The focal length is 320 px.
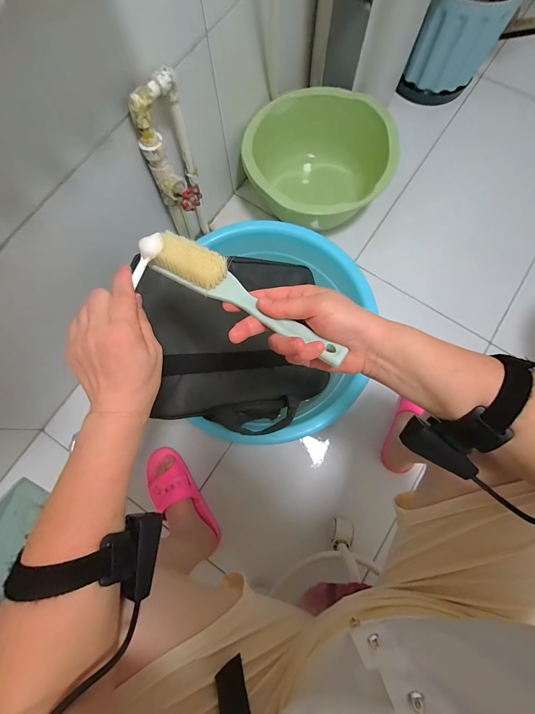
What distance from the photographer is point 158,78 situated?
18.66 inches

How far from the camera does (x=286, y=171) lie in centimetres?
85.1

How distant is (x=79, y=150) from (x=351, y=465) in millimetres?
833

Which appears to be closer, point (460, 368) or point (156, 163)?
point (460, 368)

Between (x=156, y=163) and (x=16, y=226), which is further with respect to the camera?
(x=156, y=163)

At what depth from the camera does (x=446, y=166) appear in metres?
1.25

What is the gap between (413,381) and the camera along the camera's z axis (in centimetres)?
28.6

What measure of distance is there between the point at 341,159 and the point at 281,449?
0.80 m

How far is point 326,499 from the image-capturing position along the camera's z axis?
0.82 metres

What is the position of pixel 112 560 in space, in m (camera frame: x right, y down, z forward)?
(-0.123, 0.162, 0.253)

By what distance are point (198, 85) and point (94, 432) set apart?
0.63 metres

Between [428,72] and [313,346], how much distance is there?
1020mm

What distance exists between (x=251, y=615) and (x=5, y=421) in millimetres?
551

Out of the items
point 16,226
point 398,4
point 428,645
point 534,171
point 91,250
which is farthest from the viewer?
point 534,171

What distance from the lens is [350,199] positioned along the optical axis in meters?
0.90

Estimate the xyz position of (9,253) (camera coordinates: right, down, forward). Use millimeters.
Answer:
(-381, -152, 469)

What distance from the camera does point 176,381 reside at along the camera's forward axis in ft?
1.80

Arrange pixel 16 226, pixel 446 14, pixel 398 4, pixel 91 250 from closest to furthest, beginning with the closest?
pixel 16 226 → pixel 91 250 → pixel 398 4 → pixel 446 14

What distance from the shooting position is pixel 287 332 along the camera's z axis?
0.984 ft

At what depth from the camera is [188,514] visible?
63.9cm

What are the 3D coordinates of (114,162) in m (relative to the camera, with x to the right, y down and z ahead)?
(-0.251, -0.318, 0.519)

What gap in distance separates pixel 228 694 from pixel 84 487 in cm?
25.4

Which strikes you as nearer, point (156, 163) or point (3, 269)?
point (3, 269)
